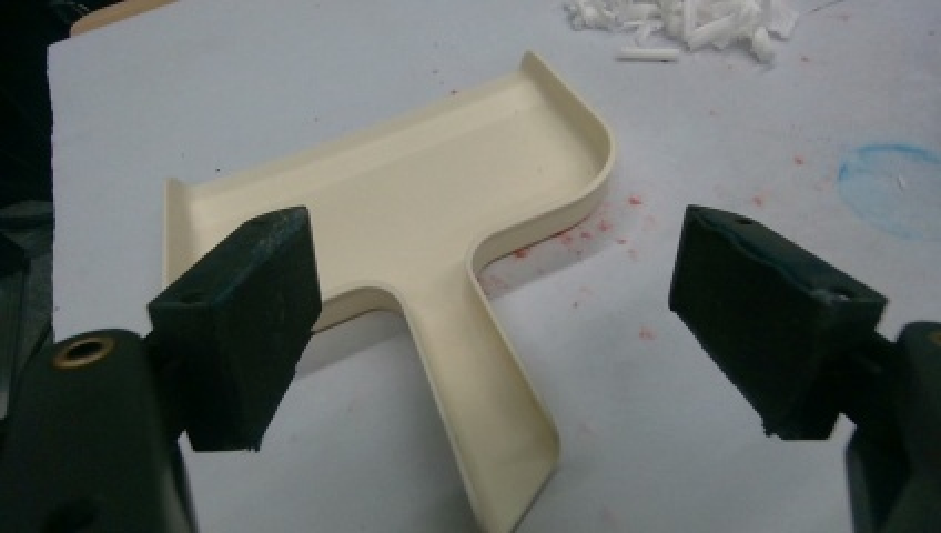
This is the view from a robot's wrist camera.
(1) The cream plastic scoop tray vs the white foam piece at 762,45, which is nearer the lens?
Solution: Of the cream plastic scoop tray and the white foam piece at 762,45, nearest the camera position is the cream plastic scoop tray.
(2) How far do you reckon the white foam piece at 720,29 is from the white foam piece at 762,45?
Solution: The actual distance between the white foam piece at 720,29 and the white foam piece at 762,45 is close to 2.4 centimeters.
